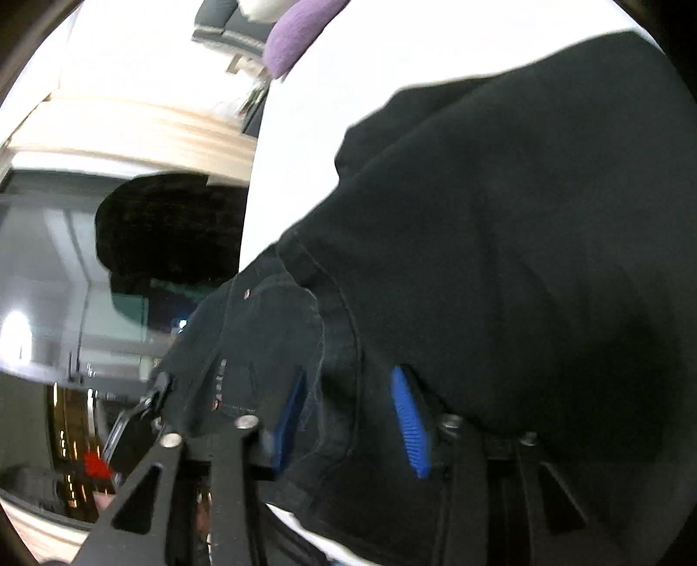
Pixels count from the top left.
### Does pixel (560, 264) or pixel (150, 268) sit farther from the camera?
pixel (150, 268)

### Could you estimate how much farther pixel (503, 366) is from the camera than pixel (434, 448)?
0.021 metres

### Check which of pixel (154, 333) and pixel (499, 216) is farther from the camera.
pixel (154, 333)

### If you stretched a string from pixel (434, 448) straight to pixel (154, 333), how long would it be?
2.423 metres

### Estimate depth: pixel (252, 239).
0.376 metres

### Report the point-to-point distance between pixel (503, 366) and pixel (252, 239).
0.371 metres

